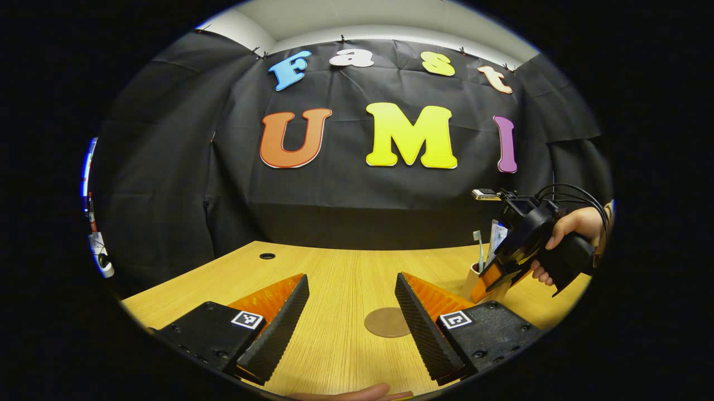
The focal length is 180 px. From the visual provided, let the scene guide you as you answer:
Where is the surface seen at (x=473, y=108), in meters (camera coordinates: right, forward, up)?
(0.543, 0.553, 0.496)

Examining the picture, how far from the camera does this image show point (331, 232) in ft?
2.055

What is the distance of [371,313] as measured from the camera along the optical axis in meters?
0.261

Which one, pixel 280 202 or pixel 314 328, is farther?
pixel 280 202

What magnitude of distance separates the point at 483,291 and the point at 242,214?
797mm

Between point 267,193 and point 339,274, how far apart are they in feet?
1.398

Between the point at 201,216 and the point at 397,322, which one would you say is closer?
the point at 397,322

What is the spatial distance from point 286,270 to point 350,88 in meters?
0.793

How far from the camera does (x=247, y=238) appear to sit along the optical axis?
64.4 centimetres

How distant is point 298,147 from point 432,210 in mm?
559

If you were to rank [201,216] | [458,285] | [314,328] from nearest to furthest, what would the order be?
[314,328], [458,285], [201,216]

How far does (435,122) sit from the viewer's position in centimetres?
57.1

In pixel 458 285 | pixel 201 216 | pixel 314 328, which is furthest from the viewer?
pixel 201 216

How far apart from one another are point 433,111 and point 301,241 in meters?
0.776

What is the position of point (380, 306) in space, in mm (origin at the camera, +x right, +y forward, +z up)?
(53, 287, -219)

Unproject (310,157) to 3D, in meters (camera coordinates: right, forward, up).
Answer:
(-0.153, 0.612, 0.196)

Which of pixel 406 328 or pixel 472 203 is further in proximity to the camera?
pixel 472 203

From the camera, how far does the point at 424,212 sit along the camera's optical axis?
60.3cm

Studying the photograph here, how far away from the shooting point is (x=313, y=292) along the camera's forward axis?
0.330 meters

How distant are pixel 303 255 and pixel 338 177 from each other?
0.322 m

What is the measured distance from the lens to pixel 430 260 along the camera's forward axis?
512 mm

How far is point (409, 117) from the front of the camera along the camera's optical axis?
1.898 feet

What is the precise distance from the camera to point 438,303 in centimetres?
8.8
